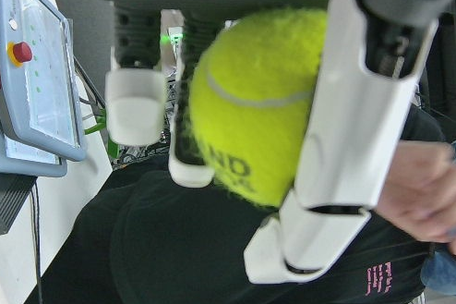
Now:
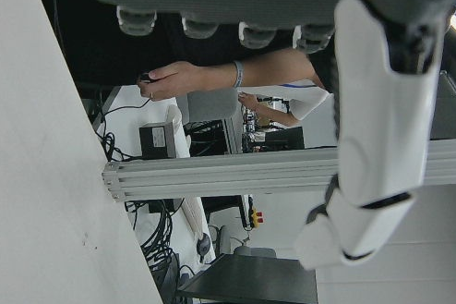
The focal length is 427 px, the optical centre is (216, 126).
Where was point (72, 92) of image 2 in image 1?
out of view
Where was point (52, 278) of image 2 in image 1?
out of view
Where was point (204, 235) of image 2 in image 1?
out of view
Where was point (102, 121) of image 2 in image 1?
out of view
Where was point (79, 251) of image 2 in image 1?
out of view
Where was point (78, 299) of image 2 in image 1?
out of view
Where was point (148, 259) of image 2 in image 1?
out of view
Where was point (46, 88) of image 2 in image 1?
out of view
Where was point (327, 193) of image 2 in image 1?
on the gripper
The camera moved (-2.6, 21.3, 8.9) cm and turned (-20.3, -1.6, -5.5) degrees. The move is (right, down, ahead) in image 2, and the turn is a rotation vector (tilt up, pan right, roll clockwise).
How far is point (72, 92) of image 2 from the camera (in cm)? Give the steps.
In image 1: out of view, so can't triangulate
Depth by eye ≈ 61.0 cm
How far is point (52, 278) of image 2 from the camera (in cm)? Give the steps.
In image 1: out of view, so can't triangulate
Depth by eye ≈ 53.1 cm
